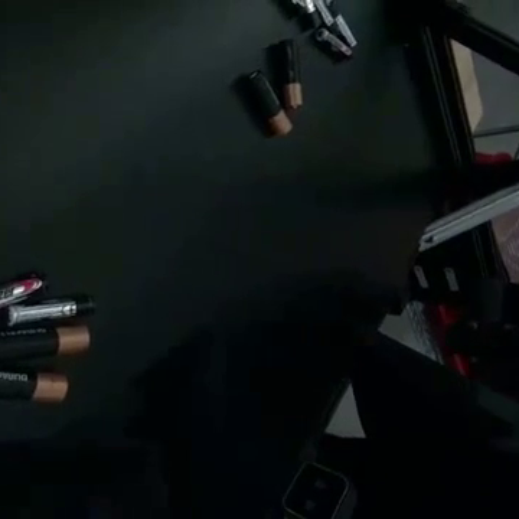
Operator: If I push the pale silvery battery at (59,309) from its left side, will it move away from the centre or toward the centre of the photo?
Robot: Toward the centre.
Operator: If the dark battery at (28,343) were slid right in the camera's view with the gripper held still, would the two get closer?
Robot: Yes.
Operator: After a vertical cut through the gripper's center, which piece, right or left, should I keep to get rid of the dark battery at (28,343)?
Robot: Right.
